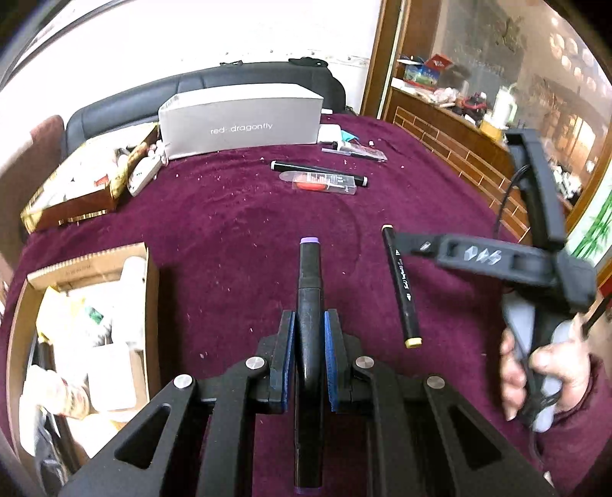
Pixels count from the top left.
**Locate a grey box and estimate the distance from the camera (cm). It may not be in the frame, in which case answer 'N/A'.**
x=241, y=122, 34.0 cm

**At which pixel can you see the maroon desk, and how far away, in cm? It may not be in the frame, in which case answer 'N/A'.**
x=230, y=229, 25.1 cm

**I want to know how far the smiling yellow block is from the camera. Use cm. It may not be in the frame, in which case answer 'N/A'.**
N/A

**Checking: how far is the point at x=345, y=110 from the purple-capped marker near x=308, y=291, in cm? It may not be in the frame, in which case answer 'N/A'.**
About 161.8 cm

